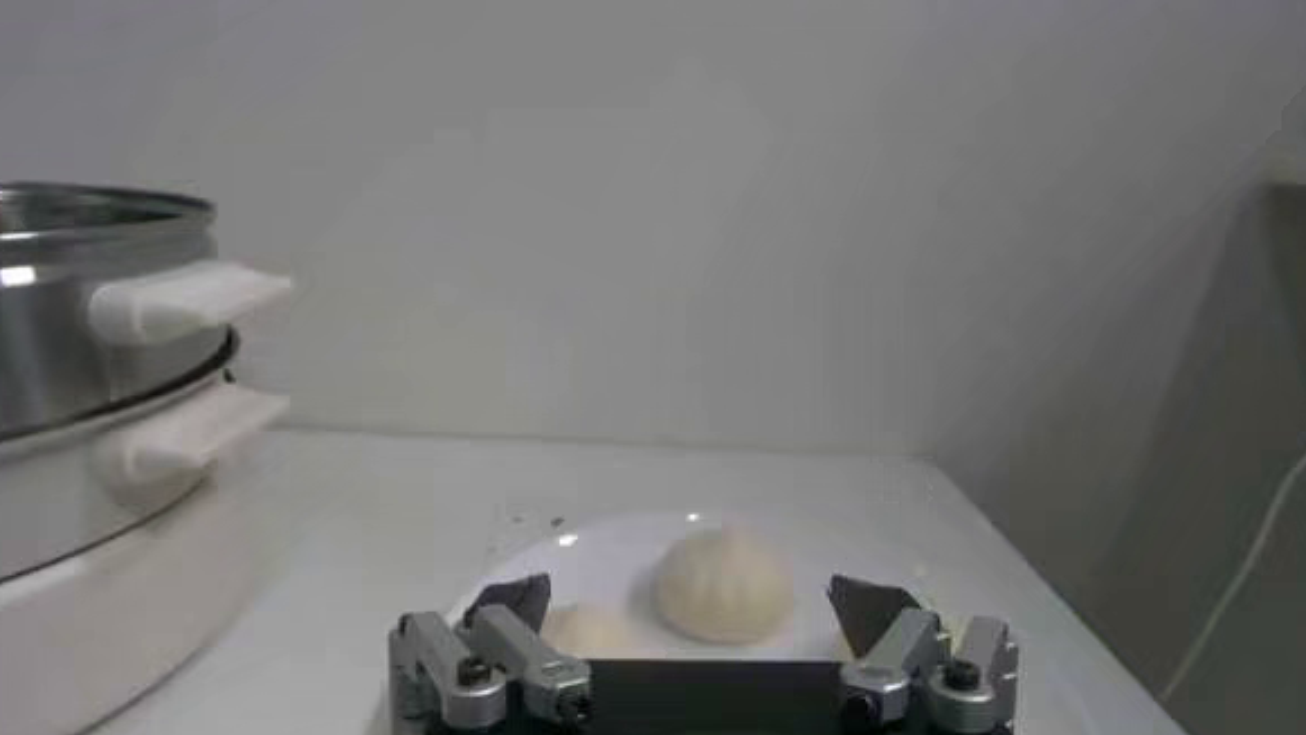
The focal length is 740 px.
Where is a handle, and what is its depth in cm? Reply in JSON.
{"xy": [178, 302], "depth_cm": 29.4}
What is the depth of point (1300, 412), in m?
0.732
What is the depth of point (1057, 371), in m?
0.702
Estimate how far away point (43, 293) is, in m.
0.270
